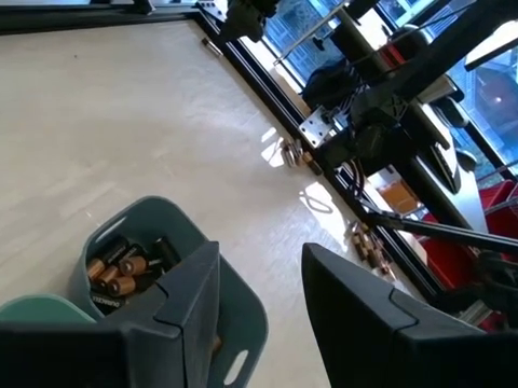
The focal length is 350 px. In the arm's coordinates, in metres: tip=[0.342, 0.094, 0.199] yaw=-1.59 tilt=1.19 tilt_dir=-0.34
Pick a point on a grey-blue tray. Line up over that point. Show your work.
Grey-blue tray: at (153, 231)
Where the gripper would land: (48, 386)
Error right in the picture ≈ 0.038 m
Error up in the picture ≈ 0.120 m
Picture right, in the arm's axes = (cos(yaw), sin(yaw)) = (cos(-1.59), sin(-1.59)) = (-0.019, -1.000)
Picture up, in the arm's axes = (-sin(yaw), cos(yaw)) = (1.000, -0.019)
Move = error right * picture right + error up * picture up = 0.038 * (-0.019, -1.000) + 0.120 * (1.000, -0.019) = (0.119, -0.040) m
Goal = tip + move = (0.342, 0.094) + (0.119, -0.040) = (0.461, 0.054) m
Length of the move = sqrt(0.119^2 + (-0.040)^2) = 0.126 m
Already lined up (within 0.02 m)? 0.126 >= 0.02, so no
